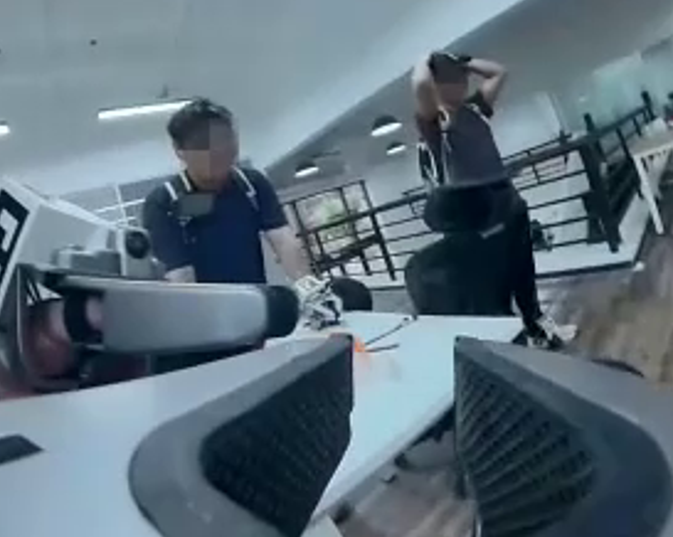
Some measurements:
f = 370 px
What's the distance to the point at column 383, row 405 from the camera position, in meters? 0.703 meters.
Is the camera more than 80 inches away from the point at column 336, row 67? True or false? True.
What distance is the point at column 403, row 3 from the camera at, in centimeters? 284.2 centimeters.
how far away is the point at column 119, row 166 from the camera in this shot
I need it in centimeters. 456.9 centimeters.
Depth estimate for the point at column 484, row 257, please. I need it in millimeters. 1085 millimeters.
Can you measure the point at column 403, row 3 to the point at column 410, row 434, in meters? 3.558 meters.
